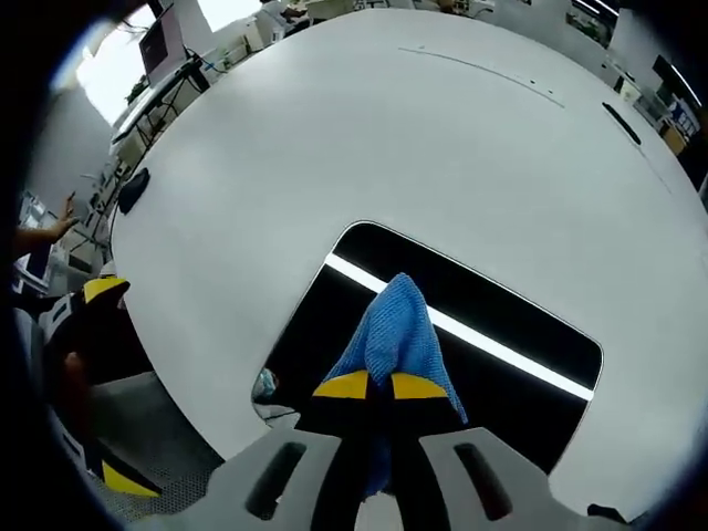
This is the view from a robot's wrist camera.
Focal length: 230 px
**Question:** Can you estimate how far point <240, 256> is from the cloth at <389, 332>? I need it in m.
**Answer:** 0.134

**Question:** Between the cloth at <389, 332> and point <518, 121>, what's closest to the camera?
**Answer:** cloth at <389, 332>

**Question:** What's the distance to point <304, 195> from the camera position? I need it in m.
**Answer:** 0.178

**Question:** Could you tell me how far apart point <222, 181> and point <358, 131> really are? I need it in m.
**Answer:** 0.150

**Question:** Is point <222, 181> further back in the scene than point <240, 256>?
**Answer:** yes

